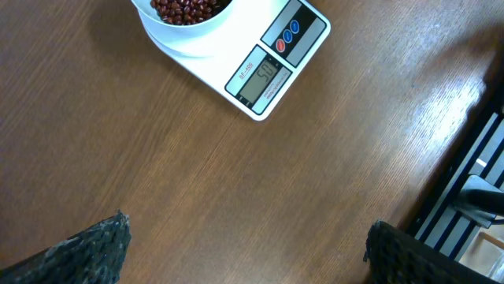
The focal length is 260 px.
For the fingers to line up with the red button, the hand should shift 3 cm right.
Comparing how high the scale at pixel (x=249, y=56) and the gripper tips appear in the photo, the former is higher.
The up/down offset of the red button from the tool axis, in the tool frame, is 4 cm up.
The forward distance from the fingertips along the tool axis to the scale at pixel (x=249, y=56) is 25 cm.
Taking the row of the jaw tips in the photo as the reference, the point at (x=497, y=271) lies below it.
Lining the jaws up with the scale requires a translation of 0 cm left and 3 cm up.
